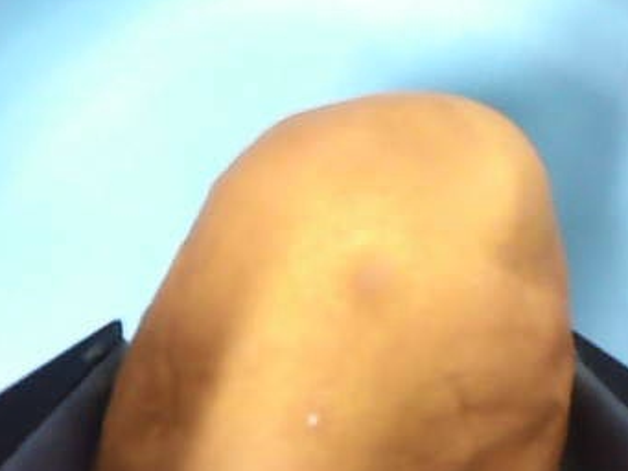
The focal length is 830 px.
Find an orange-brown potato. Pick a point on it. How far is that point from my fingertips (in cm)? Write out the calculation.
Where the fingertips would meet: pixel (330, 343), depth ~ 13.4 cm
Orange-brown potato: pixel (347, 374), depth ~ 8.7 cm
Ahead = object depth - fingertip depth = 8.7 - 13.4 = -4.7 cm
Right of the fingertips ~ 0.2 cm
Down from the fingertips ~ -0.6 cm
Straight-line distance = sqrt(ahead**2 + right**2 + down**2) = sqrt((-4.7)**2 + 0.2**2 + (-0.6)**2) = 4.7 cm
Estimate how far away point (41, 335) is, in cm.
16.3
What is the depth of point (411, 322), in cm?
9.0
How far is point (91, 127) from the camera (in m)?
0.17
